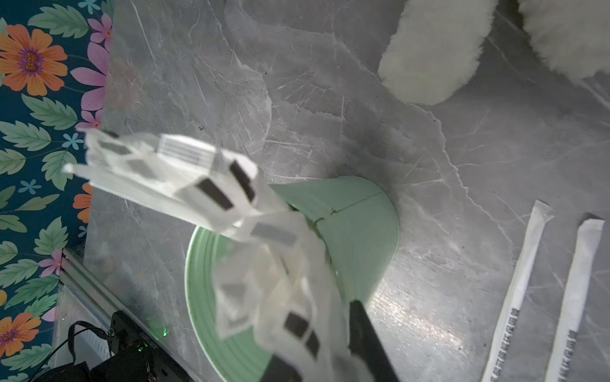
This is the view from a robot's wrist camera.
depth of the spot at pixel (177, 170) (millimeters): 67
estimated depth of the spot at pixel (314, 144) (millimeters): 278
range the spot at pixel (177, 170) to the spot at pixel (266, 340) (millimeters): 52
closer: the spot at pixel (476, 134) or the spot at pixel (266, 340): spot at pixel (266, 340)
